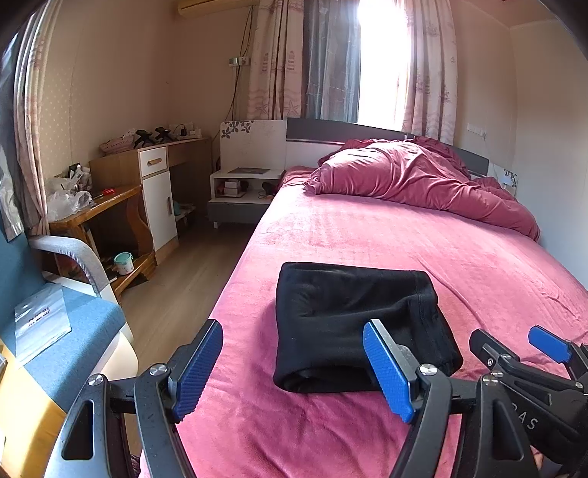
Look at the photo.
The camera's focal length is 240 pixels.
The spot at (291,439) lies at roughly 21.1 centimetres from the camera.
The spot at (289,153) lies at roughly 182.7 centimetres from the camera.
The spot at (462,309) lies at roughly 41.2 centimetres from the camera.
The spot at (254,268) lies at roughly 56.3 centimetres from the camera.
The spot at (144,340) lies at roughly 80.8 centimetres from the camera.
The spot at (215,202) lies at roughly 169.2 centimetres from the camera.
